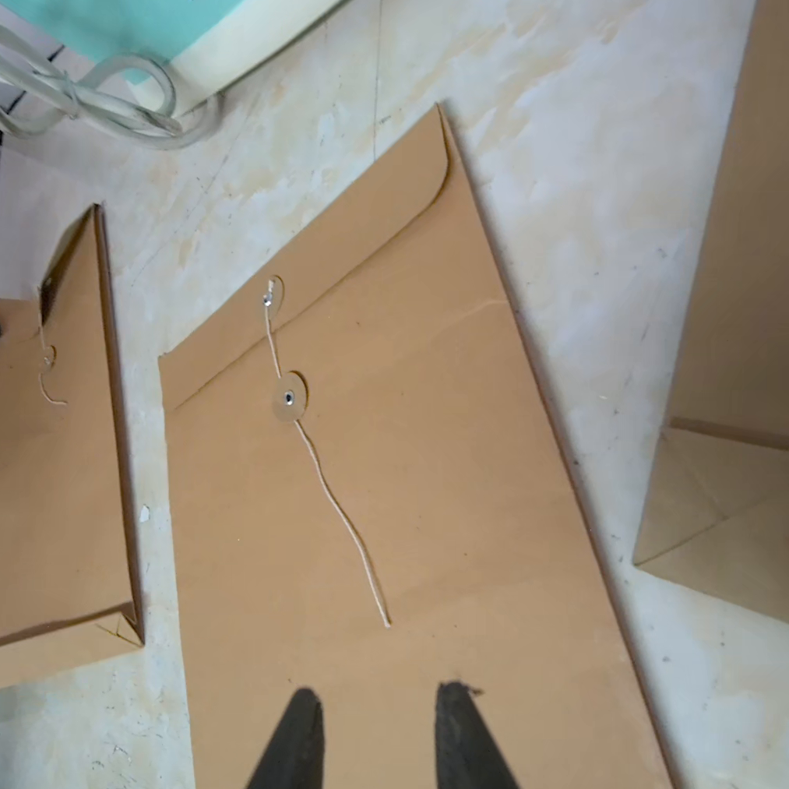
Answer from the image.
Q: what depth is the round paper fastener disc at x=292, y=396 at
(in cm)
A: about 26.0 cm
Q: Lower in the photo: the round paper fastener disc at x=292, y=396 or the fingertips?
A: the fingertips
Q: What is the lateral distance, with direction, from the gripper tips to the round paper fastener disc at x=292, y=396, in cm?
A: left by 4.3 cm
